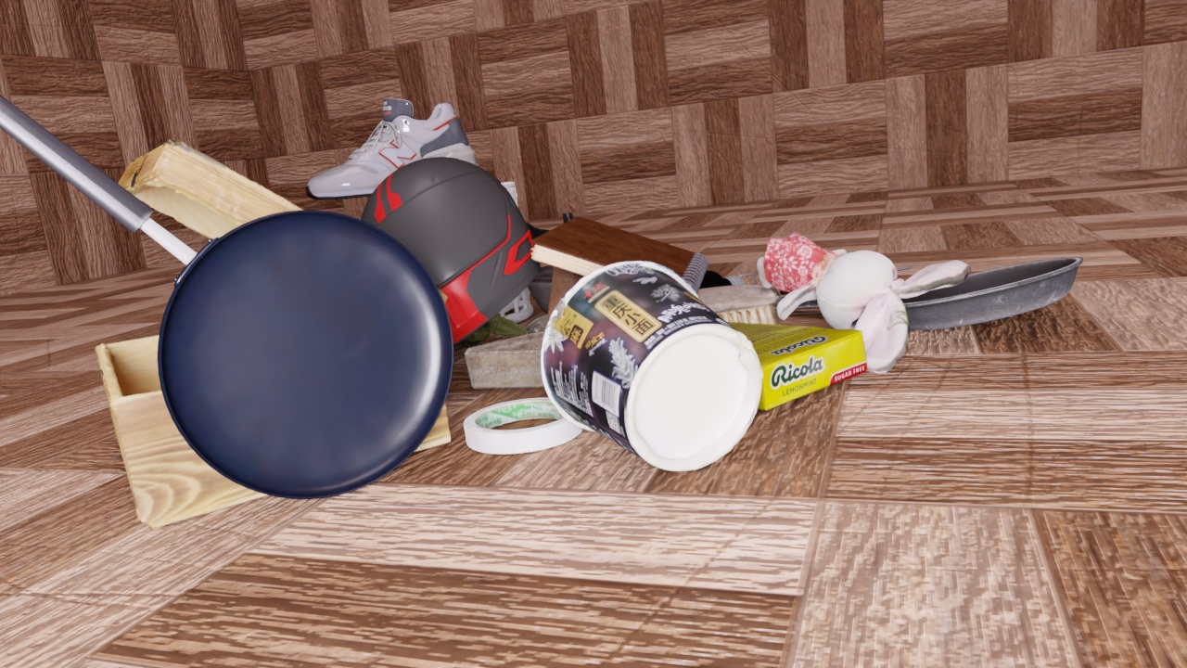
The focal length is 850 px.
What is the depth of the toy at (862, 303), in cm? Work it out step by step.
Opposite edges: (767, 244), (966, 276)
Physical size parallel to the image plane ≈ 19.4 cm
Apparent size = √((966 − 767)² + (276 − 244)²) = 202 px
Depth = focal length × physical size ÷ apparent size = 850 × 19.4 ÷ 202 = 81.6 cm
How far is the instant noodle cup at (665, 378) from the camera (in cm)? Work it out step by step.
Opposite edges: (552, 310), (753, 421)
Physical size parallel to the image plane ≈ 16.1 cm
Apparent size = √((753 − 552)² + (421 − 310)²) = 230 px
Depth = focal length × physical size ÷ apparent size = 850 × 16.1 ÷ 230 = 59.5 cm
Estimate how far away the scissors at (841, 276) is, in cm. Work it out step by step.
Opposite edges: (803, 282), (904, 280)
Physical size parallel to the image plane ≈ 12.3 cm
Apparent size = √((904 − 803)² + (282 − 280)²) = 101 px
Depth = focal length × physical size ÷ apparent size = 850 × 12.3 ÷ 101 = 103.5 cm
